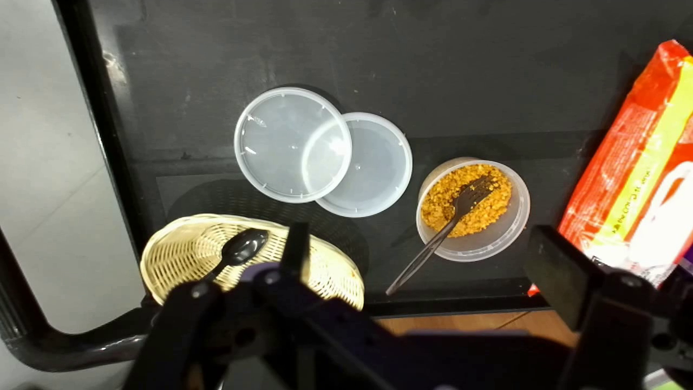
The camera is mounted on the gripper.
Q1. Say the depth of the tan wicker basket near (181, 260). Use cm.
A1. 45.0 cm

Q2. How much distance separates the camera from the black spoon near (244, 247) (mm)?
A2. 447 mm

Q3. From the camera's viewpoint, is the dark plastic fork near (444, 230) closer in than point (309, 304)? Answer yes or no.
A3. no

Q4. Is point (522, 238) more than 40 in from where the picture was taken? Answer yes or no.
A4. no

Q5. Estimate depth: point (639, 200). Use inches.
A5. 15.8 in

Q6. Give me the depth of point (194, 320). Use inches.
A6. 3.7 in

